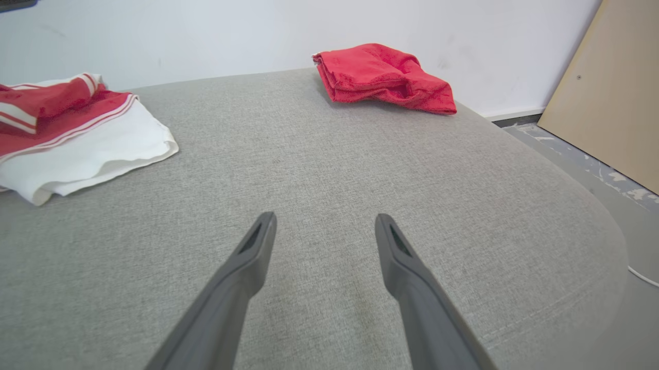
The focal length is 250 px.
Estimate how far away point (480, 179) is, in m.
0.222
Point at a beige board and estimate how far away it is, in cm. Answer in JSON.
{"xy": [600, 114], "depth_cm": 95.7}
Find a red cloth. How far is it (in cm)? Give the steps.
Location: (369, 71)
Edge pixels: (317, 68), (447, 83)
Size in the image = sqrt((447 - 317)**2 + (83 - 68)**2) = 131 px
Physical size ~ 15.8 cm
Depth = focal length * physical size / size in the image = 250 * 15.8 / 131 = 30.2 cm
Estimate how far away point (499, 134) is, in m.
0.278
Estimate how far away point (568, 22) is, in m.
0.851
